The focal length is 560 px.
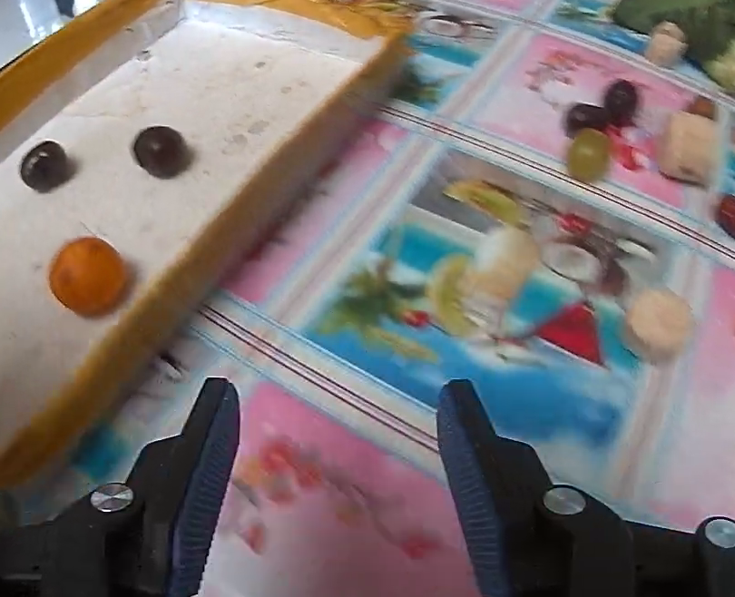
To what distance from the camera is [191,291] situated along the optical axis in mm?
200

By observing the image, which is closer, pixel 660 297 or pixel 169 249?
pixel 660 297

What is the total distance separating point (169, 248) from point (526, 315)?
0.155 metres

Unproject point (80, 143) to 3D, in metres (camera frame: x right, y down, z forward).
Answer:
(-0.164, -0.086, 0.279)

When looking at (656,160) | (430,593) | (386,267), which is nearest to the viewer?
(430,593)

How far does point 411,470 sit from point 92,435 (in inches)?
4.59

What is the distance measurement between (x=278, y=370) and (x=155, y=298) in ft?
0.171

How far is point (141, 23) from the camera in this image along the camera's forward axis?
31.6 centimetres

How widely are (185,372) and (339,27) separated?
215mm

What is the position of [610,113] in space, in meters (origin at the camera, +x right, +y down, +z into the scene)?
(0.134, -0.098, 0.272)

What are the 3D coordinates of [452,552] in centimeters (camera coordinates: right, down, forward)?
(2.8, 8.2, 16.5)

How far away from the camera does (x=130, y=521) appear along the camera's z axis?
0.074m

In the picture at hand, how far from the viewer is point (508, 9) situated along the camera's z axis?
0.361 metres

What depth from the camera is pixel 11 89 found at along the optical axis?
0.259 meters

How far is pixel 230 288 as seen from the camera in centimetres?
22.5

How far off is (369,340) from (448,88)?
16.9cm

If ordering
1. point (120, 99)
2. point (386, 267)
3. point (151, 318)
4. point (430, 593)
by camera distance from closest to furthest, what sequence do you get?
1. point (430, 593)
2. point (151, 318)
3. point (386, 267)
4. point (120, 99)

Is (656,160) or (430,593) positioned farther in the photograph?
(656,160)

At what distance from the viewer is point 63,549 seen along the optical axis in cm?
6.4

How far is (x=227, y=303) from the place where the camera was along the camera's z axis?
221mm

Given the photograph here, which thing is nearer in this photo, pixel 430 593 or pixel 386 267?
pixel 430 593

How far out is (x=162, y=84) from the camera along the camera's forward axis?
0.307m

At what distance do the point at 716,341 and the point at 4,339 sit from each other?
0.307 metres
